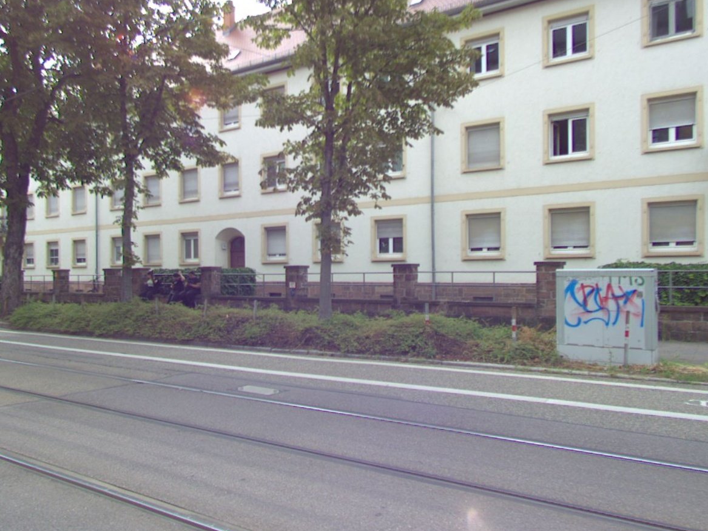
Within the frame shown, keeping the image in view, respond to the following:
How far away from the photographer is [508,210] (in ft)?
68.7

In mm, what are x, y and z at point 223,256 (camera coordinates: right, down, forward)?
(-6172, -414, 27969)

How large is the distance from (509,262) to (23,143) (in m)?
16.7

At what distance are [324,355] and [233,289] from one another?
1139 centimetres

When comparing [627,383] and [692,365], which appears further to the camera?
[692,365]

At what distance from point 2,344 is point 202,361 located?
6.04 meters

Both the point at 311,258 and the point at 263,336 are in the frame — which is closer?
the point at 263,336

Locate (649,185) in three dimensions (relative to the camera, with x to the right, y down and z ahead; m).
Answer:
(8.53, -2.27, 18.86)

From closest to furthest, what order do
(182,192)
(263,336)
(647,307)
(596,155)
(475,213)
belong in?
(647,307), (263,336), (596,155), (475,213), (182,192)

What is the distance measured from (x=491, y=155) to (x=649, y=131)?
4.65 meters

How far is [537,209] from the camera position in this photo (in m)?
20.5

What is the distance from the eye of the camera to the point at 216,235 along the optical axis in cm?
2771

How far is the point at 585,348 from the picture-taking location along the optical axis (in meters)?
10.3

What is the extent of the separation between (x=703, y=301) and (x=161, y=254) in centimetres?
2342

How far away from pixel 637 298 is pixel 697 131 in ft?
35.4

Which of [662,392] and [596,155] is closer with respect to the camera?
[662,392]

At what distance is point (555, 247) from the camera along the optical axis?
20392 mm

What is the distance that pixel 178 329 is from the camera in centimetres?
1380

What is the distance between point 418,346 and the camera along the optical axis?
11.0 m

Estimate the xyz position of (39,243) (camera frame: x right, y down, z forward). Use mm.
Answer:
(-19442, -1326, 35364)

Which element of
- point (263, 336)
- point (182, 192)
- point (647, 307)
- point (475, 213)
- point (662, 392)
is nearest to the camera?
point (662, 392)

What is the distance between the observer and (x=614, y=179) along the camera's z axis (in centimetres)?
1934

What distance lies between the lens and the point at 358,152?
1211 cm
